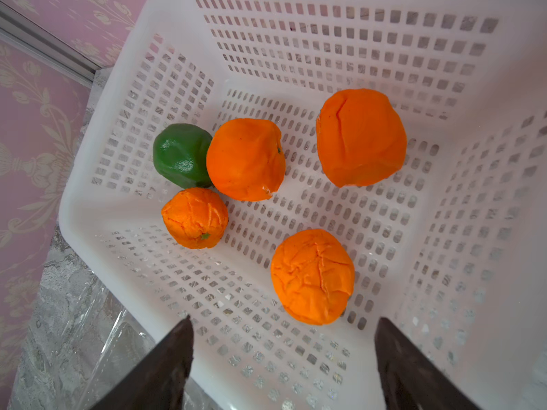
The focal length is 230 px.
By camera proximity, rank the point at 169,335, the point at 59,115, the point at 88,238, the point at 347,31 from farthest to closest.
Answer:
the point at 59,115, the point at 88,238, the point at 347,31, the point at 169,335

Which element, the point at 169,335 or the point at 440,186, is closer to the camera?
the point at 169,335

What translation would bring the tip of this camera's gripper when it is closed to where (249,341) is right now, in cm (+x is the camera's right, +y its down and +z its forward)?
(-2.2, 4.9, 8.4)

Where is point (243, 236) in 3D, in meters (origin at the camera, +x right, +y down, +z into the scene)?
(-0.034, 0.034, 0.267)

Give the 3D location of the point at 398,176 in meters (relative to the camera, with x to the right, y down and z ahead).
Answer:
(0.118, -0.025, 0.213)

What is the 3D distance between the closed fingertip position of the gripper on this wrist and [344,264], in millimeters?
91

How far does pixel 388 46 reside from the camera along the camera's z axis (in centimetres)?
15.5

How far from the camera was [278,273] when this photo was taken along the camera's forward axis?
17.7 cm

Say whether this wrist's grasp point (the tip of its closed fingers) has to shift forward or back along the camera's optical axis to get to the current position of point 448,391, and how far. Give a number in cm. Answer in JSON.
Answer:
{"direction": "back", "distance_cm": 3.6}

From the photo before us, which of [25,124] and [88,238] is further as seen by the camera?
[25,124]

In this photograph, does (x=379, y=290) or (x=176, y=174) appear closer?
(x=379, y=290)

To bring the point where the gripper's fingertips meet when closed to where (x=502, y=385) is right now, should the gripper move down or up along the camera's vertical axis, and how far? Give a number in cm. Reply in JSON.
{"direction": "down", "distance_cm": 2.4}

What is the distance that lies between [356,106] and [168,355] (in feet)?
0.59

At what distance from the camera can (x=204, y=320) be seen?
184mm

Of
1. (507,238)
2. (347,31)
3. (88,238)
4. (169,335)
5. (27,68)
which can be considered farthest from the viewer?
(27,68)

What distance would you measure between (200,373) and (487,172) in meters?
0.23

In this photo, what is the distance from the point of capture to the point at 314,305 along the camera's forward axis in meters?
0.16

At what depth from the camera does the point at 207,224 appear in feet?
0.77

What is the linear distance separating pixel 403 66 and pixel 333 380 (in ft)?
0.71

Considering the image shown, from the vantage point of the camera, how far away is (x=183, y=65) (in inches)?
10.24

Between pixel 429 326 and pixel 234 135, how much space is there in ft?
0.66

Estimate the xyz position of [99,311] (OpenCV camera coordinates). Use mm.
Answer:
(-258, 148, 352)

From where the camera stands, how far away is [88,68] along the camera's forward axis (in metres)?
0.48

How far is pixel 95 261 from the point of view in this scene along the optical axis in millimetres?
212

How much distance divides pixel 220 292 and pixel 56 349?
35.7 cm

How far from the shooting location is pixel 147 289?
0.20 metres

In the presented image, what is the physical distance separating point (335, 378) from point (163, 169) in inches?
9.15
